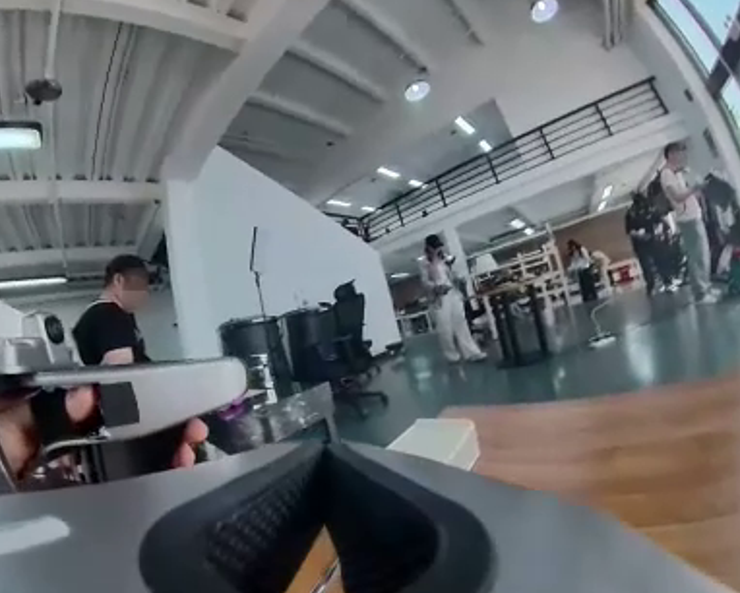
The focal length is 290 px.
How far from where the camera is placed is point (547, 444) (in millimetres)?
546

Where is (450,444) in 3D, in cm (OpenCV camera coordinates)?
(16.1, 28.8, 53.4)

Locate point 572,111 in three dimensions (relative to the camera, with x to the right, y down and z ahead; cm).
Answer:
(404.6, -356.0, 463.7)

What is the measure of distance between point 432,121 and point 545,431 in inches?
291.70

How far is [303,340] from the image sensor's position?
3159 mm

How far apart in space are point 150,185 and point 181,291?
132.7 cm

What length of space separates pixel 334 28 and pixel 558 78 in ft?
14.888

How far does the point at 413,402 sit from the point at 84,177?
3.681m

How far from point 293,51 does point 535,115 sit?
16.341 ft

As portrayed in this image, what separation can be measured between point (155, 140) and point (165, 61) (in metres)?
0.818

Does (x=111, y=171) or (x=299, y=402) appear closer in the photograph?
(x=299, y=402)

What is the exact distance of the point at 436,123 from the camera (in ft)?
20.833

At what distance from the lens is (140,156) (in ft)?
6.459

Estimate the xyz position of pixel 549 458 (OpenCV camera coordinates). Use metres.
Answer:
(0.360, 0.316, 0.498)

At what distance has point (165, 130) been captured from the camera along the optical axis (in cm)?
183.3

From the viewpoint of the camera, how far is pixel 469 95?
5.765 meters

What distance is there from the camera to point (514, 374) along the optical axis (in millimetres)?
2467

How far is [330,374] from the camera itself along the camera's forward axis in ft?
8.446

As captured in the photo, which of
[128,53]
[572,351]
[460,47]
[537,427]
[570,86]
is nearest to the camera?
[537,427]

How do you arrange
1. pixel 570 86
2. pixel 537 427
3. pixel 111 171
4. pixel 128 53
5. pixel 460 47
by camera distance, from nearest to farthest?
pixel 537 427 → pixel 128 53 → pixel 111 171 → pixel 570 86 → pixel 460 47

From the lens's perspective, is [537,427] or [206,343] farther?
[206,343]

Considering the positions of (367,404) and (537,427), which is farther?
(367,404)

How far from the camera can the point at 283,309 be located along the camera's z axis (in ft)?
10.737
